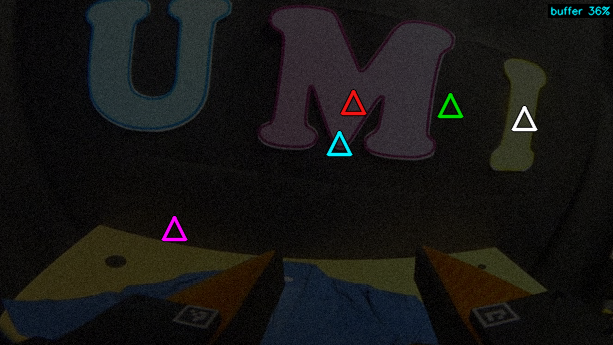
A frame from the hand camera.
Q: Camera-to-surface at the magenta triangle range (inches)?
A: 26.8 in
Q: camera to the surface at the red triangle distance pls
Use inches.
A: 22.0 in
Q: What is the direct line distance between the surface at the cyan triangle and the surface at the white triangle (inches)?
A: 19.2 in
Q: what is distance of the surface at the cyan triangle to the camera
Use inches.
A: 23.4 in
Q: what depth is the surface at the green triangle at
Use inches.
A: 22.4 in
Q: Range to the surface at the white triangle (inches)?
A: 23.2 in
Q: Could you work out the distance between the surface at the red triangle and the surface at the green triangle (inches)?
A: 8.7 in
